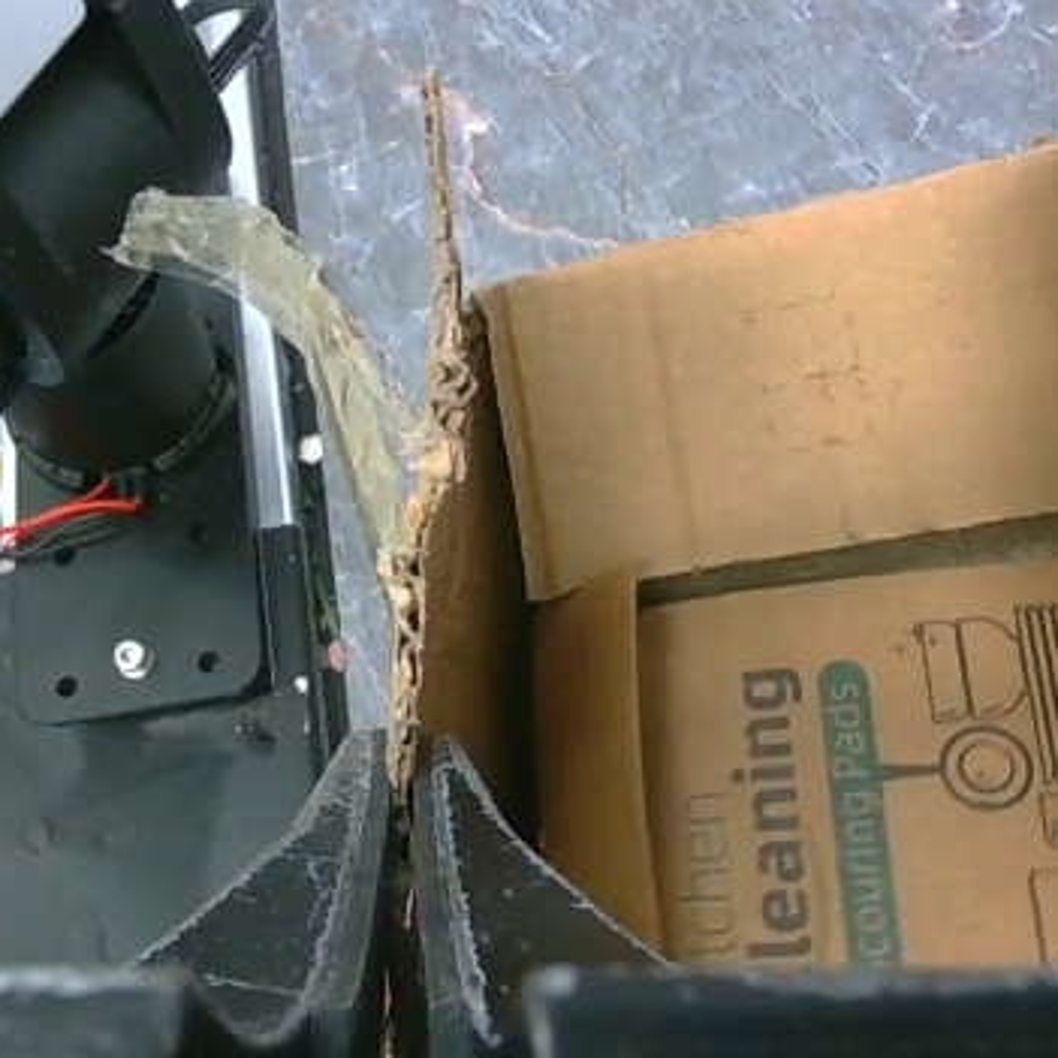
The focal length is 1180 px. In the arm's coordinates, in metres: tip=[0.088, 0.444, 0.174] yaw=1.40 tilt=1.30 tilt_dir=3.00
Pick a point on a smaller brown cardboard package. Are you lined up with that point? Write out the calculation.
Smaller brown cardboard package: pixel (863, 592)
Where the gripper would land, going straight down: (483, 951)
Offset right in the picture ~ 0.067 m
Offset up in the picture ~ 0.031 m
Picture right, in the arm's axes = (cos(yaw), sin(yaw)) = (cos(1.40), sin(1.40)) = (0.170, 0.985)
Picture up, in the arm's axes = (-sin(yaw), cos(yaw)) = (-0.985, 0.170)
Move = offset right * picture right + offset up * picture up = 0.067 * (0.170, 0.985) + 0.031 * (-0.985, 0.170) = (-0.019, 0.071) m
Target = tip + move = (0.088, 0.444) + (-0.019, 0.071) = (0.069, 0.515) m
Distance to move = sqrt((-0.019)**2 + 0.071**2) = 0.073 m
Lined up (within 0.02 m)? 0.073 >= 0.02, so no
